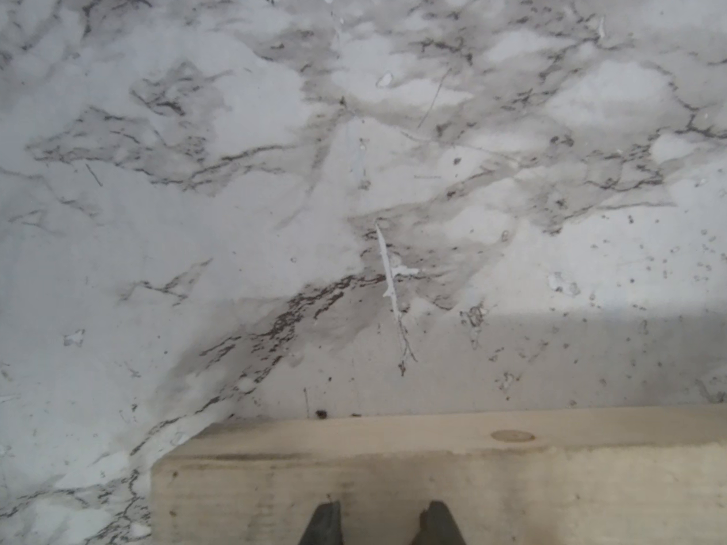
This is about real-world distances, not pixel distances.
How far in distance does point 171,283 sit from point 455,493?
0.315 ft

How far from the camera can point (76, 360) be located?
0.119 meters

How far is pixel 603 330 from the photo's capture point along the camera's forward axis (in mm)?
116

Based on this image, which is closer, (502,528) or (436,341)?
(502,528)

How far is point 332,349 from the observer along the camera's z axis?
0.118 meters

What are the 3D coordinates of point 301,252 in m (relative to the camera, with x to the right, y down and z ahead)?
(-0.018, -0.005, 0.119)

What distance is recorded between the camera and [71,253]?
120mm

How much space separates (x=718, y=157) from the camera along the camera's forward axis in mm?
116

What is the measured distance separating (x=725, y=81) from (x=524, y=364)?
100 mm

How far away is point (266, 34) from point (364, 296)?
7.8 cm

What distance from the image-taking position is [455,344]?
117 millimetres

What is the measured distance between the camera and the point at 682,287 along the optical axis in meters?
0.116

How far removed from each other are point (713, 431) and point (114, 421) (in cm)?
16.5

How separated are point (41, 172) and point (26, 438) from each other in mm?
76

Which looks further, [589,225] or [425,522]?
[589,225]

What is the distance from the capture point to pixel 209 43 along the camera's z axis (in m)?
0.120

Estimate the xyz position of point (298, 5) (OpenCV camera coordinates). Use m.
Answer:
(-0.019, -0.073, 0.120)

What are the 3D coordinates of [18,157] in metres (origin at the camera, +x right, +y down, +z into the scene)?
(-0.102, -0.031, 0.121)

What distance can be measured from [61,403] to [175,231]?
60 mm

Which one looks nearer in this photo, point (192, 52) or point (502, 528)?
point (502, 528)

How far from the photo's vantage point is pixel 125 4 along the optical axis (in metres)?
0.121
